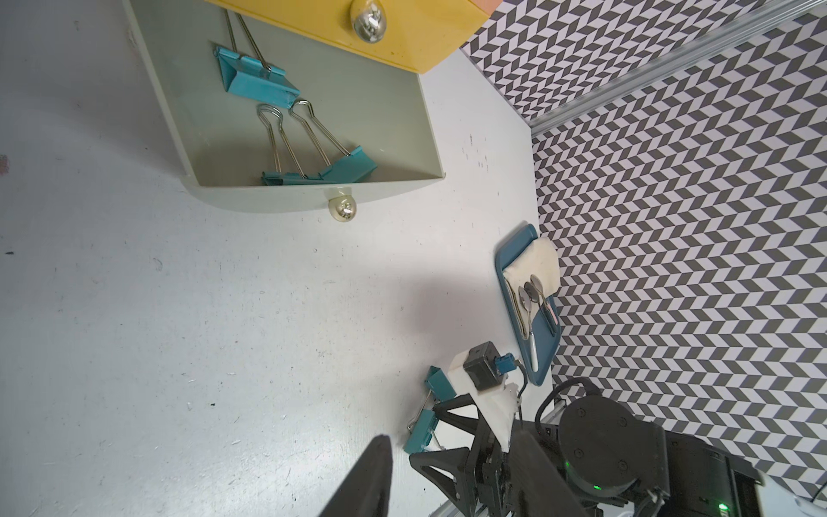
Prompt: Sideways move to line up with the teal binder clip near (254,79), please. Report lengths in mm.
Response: Something like 147 millimeters left.

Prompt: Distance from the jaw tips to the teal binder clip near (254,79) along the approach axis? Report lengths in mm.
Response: 211 millimeters more.

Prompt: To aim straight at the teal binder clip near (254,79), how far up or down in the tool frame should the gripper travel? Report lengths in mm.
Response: Should be 116 millimeters up.

